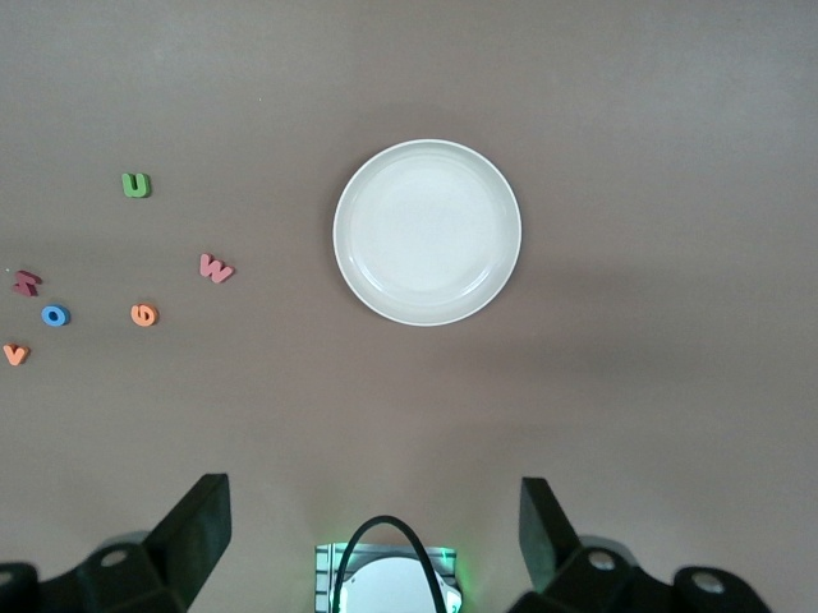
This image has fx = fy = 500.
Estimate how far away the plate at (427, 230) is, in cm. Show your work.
Real size: about 19.8 cm
Edge pixels: (427, 139), (427, 325)
Size in pixels = 325 - 139 = 186 px
Depth = focal length * real size / size in pixels = 500 * 19.8 / 186 = 53.2 cm
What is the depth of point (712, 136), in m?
0.519
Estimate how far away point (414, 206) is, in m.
0.531
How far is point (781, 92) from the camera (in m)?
0.507
